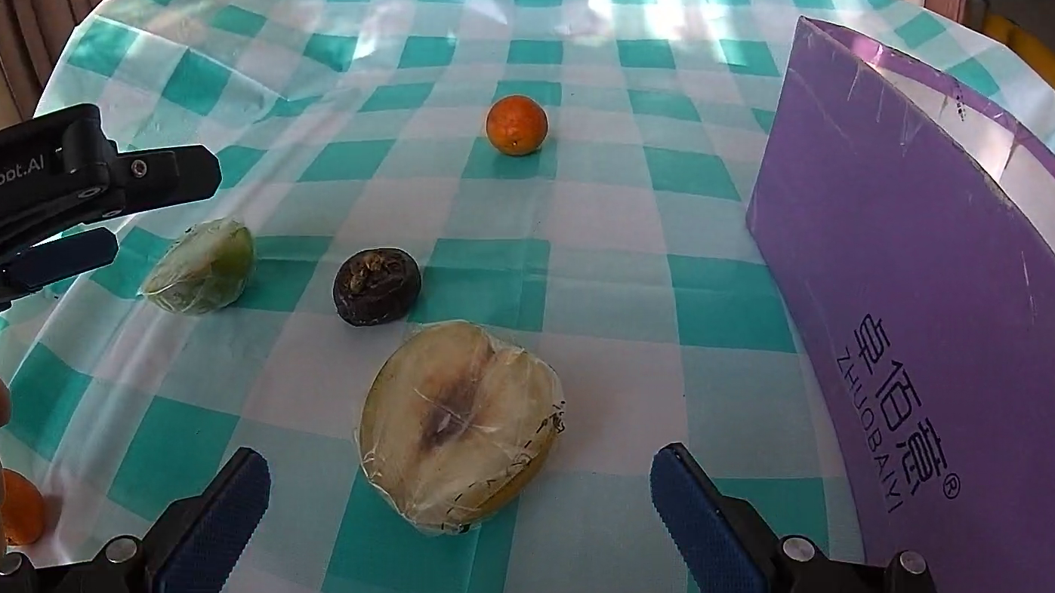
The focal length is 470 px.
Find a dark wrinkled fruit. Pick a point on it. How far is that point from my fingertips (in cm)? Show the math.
Where the fingertips would meet: at (465, 450), depth ≈ 12.9 cm
Dark wrinkled fruit: at (376, 287), depth ≈ 18.4 cm
Ahead = object depth - fingertip depth = 18.4 - 12.9 = 5.5 cm
Right of the fingertips ≈ -3.5 cm
Down from the fingertips ≈ -5.0 cm
Straight-line distance = √(ahead² + right² + down²) = √(5.5² + (-3.5)² + (-5.0)²) = 8.2 cm
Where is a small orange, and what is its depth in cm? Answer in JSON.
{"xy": [517, 124], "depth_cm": 25.5}
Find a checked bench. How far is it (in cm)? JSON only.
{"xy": [534, 243], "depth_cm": 21.9}
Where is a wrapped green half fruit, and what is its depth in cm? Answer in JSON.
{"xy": [202, 267], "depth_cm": 18.2}
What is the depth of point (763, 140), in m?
0.281
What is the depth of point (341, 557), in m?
0.132
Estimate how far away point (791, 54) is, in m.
0.142
